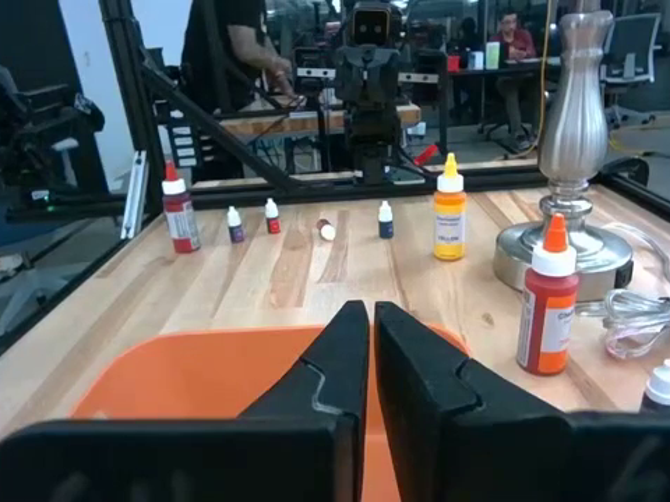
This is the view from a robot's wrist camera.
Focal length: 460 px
(1) how much distance between gripper fingers and the orange oblong plastic tray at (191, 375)
Answer in centimetres. A rough figure will do. Don't use digits.
Solution: Twenty-one centimetres
(2) What is the fingertip distance to the yellow bottle in centimetres? A rough figure will do. Don't use digits.
Solution: Forty-one centimetres
(3) So how far away from us is the white cap at (666, 378) in this picture in centimetres? A rough figure will do. Don't use digits.
Solution: Twenty-seven centimetres
(4) Q: in the gripper's own frame, how should the end effector translate to align with the white cap at (666, 378) in centimetres? A rough figure will do. Don't use digits.
Solution: Right nineteen centimetres, down eleven centimetres
